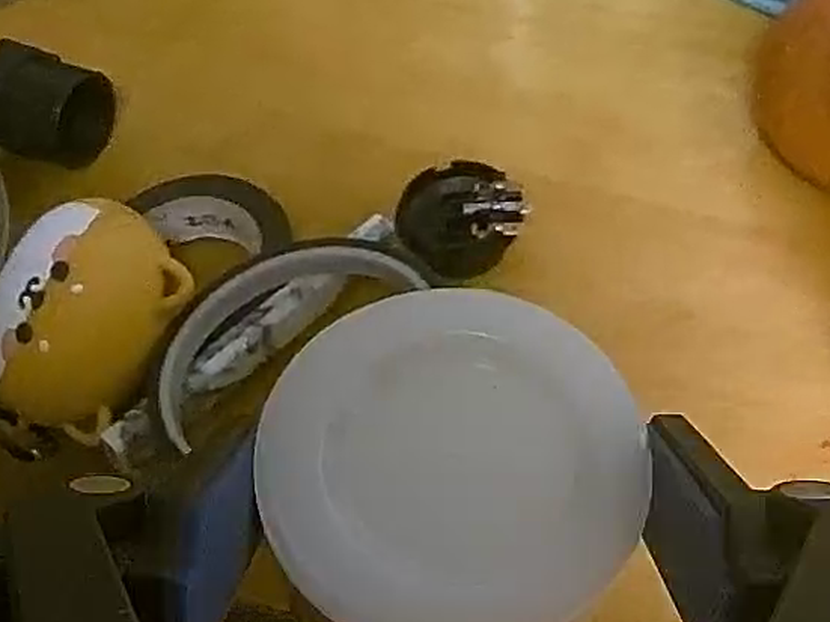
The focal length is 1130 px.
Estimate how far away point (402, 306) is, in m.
0.15
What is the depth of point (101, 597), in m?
0.08
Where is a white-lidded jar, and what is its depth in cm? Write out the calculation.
Position in the image: (455, 458)
Edge pixels: (283, 567), (646, 430)
Span in pixels = sqrt((646 - 283)^2 + (567 - 430)^2) = 388 px
Actual span ≈ 4.7 cm
Distance = focal length * actual span / span in pixels = 1130 * 4.7 / 388 = 13.7 cm
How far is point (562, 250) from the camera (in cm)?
37.9
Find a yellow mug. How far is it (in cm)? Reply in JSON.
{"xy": [88, 295], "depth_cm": 31.1}
